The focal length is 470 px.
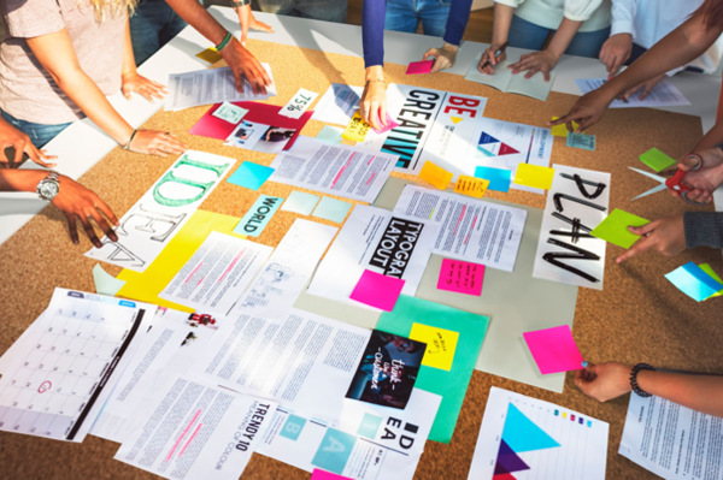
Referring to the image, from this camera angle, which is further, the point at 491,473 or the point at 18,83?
the point at 18,83

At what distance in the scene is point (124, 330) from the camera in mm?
820

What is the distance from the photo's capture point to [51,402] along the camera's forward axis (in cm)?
74

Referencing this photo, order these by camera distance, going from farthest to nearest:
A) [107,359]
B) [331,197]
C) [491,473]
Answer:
[331,197], [107,359], [491,473]

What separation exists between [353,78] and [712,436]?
116cm

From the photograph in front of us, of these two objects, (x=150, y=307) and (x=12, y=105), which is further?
(x=12, y=105)

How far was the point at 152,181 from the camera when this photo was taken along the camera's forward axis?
43.2 inches

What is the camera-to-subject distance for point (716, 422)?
706mm

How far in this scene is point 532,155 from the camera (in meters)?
1.13

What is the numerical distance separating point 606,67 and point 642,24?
0.51 ft

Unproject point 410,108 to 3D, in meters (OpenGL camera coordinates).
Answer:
(0.13, 0.36, -1.28)

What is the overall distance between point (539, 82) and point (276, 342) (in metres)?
1.05

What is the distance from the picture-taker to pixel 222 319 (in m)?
0.83

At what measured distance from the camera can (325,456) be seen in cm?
67

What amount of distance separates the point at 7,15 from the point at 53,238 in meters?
0.46

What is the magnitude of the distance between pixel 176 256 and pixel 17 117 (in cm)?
68

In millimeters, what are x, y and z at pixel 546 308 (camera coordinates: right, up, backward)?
(331, -123, -841)

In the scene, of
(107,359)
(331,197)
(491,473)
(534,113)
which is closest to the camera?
(491,473)

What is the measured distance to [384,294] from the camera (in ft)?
2.84

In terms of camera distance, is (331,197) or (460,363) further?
(331,197)

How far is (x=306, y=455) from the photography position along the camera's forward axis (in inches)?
26.7

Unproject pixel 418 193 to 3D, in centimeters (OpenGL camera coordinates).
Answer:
(13, 11, -105)

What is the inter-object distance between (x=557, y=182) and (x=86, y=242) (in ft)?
3.37
